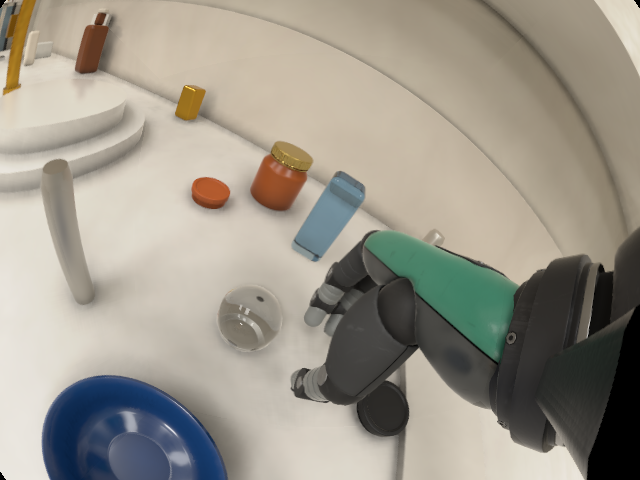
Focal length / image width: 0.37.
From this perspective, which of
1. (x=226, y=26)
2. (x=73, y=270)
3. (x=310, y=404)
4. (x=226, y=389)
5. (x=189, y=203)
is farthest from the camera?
(x=226, y=26)

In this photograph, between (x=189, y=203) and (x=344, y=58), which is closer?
(x=189, y=203)

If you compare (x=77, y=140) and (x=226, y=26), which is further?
(x=226, y=26)

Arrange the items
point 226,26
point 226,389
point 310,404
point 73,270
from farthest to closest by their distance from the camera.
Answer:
point 226,26
point 310,404
point 226,389
point 73,270

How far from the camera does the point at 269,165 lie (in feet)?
1.169

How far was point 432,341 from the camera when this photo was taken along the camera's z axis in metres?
0.071

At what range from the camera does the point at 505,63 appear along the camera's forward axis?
34.6cm

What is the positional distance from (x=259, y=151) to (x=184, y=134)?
0.647 feet

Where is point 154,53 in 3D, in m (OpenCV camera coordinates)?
(-0.539, -0.607, 0.469)

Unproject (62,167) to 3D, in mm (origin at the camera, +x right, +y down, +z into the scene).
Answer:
(-146, -41, 73)

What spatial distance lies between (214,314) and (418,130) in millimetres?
551

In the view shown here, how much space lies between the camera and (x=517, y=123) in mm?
414

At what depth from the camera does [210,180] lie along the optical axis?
33.6 centimetres

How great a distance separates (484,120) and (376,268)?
58.4 cm

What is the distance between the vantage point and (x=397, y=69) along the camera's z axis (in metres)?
0.436

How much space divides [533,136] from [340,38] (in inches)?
22.12

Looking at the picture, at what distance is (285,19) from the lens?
0.409 metres

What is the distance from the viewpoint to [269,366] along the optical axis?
20.0 cm

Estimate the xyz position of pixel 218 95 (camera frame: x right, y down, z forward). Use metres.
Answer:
(-0.279, -0.397, 0.530)

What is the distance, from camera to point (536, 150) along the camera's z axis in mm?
428

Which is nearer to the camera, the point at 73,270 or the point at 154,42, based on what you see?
the point at 73,270

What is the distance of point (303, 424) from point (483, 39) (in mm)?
791

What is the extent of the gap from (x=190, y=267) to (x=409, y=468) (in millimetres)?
321
